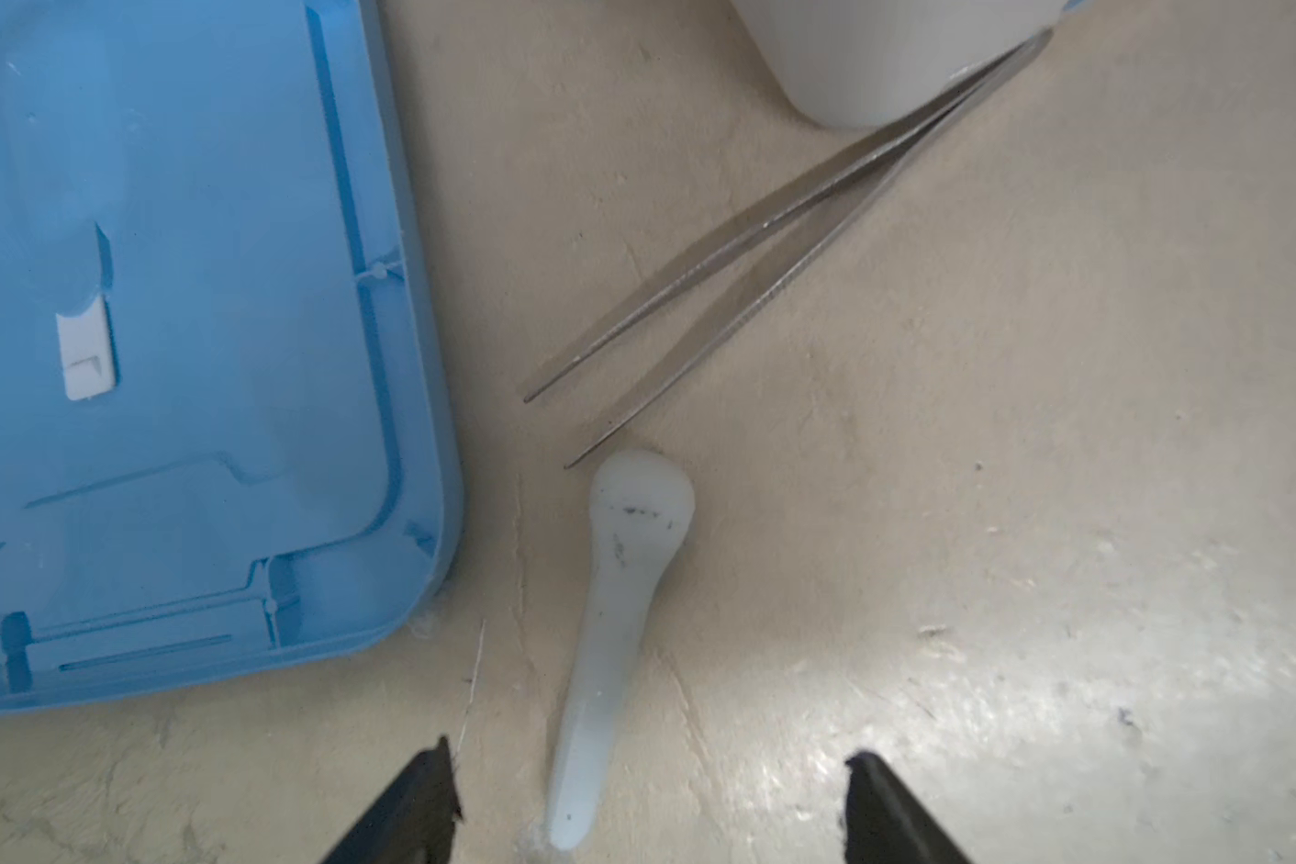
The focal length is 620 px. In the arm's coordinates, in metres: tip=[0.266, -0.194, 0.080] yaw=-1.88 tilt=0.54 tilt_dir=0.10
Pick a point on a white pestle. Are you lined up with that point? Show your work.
White pestle: at (620, 621)
Where the gripper would land: (699, 658)
Gap right in the picture ~ -0.016 m
Gap up in the picture ~ 0.012 m
Picture right, in the arm's axes = (cos(yaw), sin(yaw)) = (cos(-1.88), sin(-1.88)) = (-0.304, -0.953)
Picture up, in the arm's axes = (-sin(yaw), cos(yaw)) = (0.953, -0.304)
Move = gap right * picture right + gap up * picture up = -0.016 * (-0.304, -0.953) + 0.012 * (0.953, -0.304) = (0.016, 0.012) m
Target = tip + move = (0.266, -0.194) + (0.016, 0.012) = (0.282, -0.182) m
Length of the move = sqrt(0.016**2 + 0.012**2) = 0.02000 m
Lined up (within 0.02 m)? 0.02000 >= 0.02, so no
